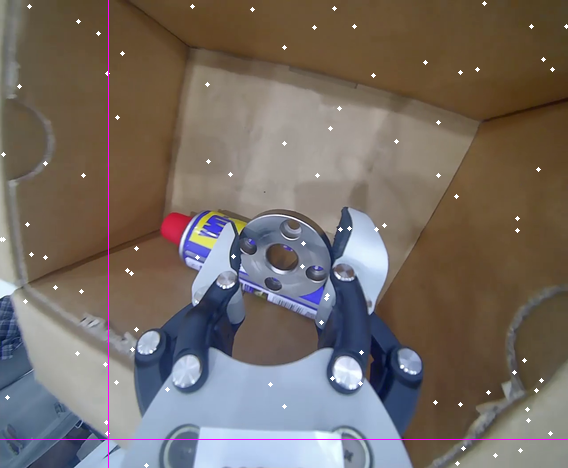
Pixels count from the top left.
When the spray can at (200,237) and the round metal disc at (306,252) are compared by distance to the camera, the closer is the round metal disc.
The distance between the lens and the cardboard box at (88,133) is 15.3 centimetres.
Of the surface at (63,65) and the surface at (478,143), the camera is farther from the surface at (478,143).
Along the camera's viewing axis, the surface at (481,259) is 12.5 centimetres out.
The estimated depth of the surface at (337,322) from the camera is 7.2 centimetres.
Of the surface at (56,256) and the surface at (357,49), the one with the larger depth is the surface at (56,256).
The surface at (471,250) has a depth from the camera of 13.6 centimetres.
